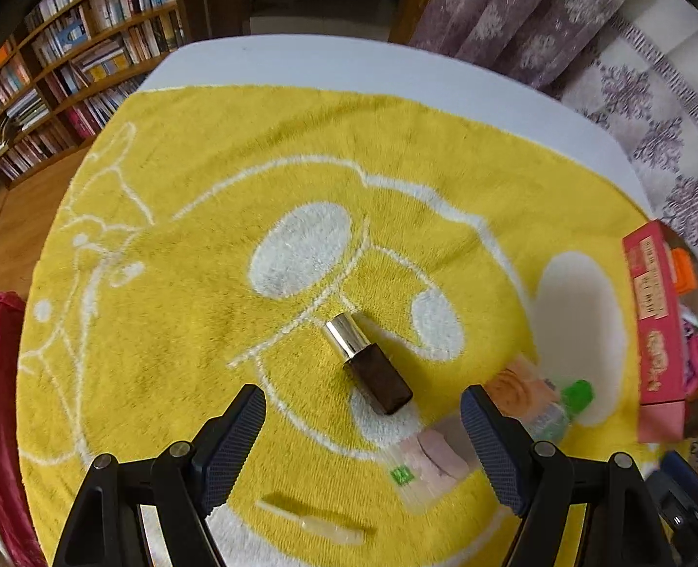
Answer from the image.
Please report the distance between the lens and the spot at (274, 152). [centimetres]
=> 20.6
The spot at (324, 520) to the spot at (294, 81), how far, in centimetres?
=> 35.6
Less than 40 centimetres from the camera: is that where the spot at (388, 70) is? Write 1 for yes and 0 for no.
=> 1
